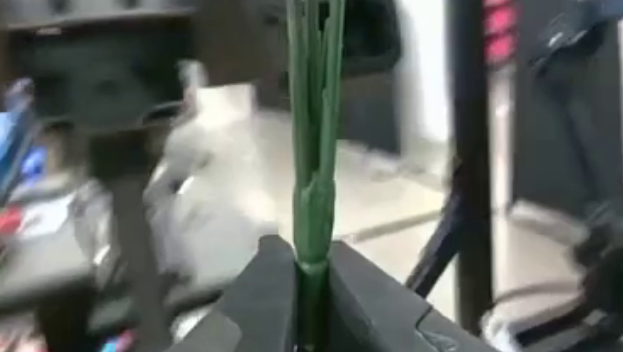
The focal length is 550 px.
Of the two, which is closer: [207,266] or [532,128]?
[207,266]

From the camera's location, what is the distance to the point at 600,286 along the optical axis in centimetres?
78.0

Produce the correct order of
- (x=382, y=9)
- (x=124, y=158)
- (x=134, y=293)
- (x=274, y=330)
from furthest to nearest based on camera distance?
(x=134, y=293), (x=124, y=158), (x=382, y=9), (x=274, y=330)

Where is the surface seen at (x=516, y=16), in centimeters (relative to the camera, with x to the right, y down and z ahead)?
(99.0, -78.0, 277.2)

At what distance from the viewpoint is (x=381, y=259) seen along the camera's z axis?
2866 millimetres

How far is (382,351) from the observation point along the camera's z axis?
65 millimetres

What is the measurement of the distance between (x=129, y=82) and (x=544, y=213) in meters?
3.309

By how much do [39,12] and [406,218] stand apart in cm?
326.2

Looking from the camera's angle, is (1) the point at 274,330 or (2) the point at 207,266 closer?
(1) the point at 274,330

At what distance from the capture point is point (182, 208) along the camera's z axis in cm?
121.8

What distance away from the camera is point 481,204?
610mm

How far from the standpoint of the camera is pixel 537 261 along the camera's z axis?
294.5cm

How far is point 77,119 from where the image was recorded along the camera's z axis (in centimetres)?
16.4

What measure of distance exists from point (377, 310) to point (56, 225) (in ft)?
3.275

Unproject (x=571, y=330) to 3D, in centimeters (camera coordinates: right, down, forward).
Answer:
(34.1, 20.4, 76.8)

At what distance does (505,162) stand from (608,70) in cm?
82.6

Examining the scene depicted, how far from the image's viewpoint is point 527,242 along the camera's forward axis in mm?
3144

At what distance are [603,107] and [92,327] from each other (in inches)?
95.78

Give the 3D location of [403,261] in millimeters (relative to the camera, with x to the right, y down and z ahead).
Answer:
(449, 424, 2832)

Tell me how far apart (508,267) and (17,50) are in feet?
9.779

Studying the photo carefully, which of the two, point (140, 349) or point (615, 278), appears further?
point (615, 278)

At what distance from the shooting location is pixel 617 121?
250.4 centimetres

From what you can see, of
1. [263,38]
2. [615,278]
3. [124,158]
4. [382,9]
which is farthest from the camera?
[615,278]
